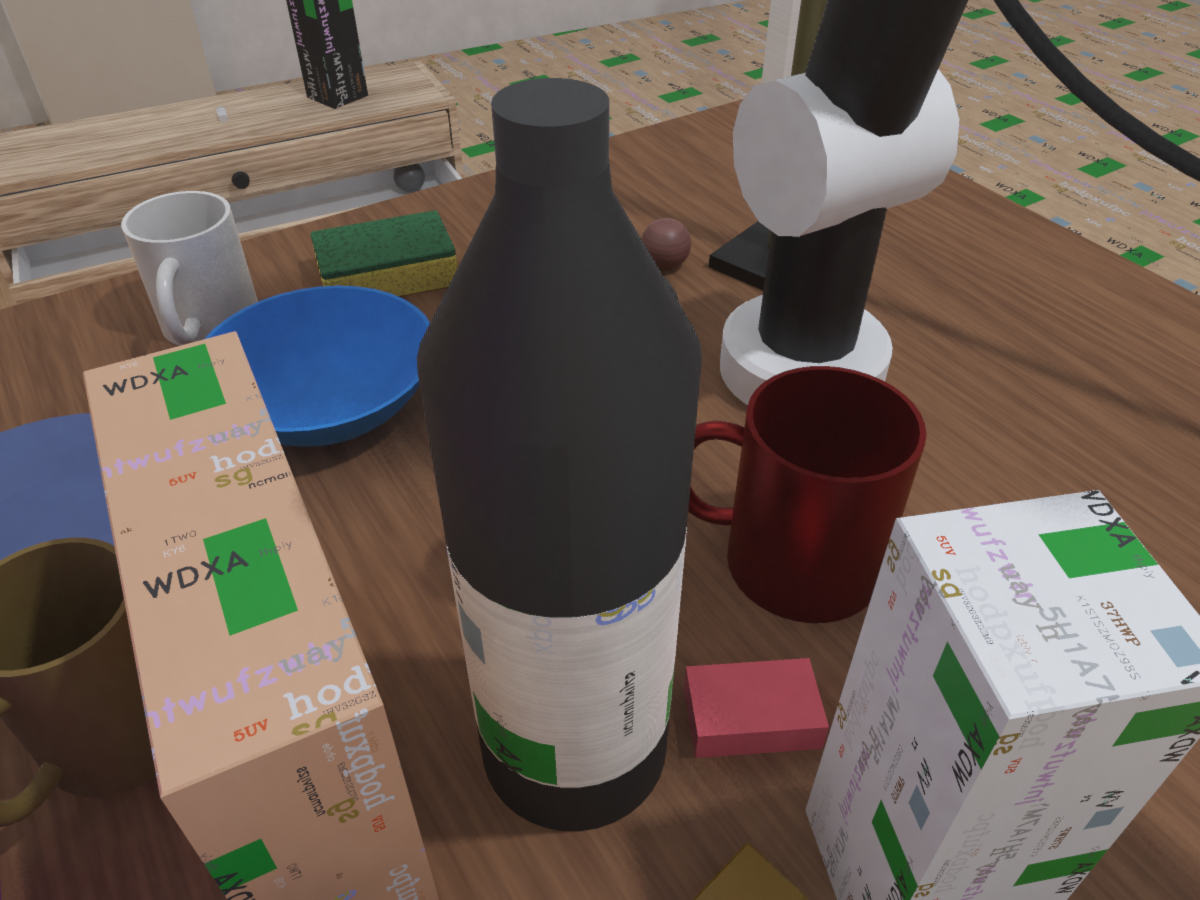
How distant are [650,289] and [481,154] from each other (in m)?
2.31

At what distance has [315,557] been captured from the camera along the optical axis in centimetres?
31.2

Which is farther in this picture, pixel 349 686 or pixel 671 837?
pixel 671 837

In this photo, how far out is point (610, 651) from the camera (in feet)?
1.09

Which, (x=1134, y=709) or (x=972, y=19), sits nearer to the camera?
(x=1134, y=709)

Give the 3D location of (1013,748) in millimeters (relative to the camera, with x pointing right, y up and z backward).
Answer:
(112, -81, -255)

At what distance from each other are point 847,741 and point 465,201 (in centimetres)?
62.0

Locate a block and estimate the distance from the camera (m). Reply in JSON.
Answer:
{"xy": [754, 708], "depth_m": 0.443}

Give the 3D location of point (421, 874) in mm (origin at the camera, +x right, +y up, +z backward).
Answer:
(-65, -155, -346)

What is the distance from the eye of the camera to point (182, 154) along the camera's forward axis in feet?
4.84

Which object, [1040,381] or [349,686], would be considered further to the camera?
[1040,381]

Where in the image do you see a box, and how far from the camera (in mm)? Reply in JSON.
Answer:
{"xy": [246, 641], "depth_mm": 287}

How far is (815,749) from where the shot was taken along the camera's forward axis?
0.45 metres

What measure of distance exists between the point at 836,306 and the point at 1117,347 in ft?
0.81

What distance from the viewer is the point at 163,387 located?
1.235ft

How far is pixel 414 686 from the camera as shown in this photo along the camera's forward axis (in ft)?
1.55

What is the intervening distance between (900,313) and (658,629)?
453 mm

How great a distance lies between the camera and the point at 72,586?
434 mm

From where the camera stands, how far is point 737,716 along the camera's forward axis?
439 mm
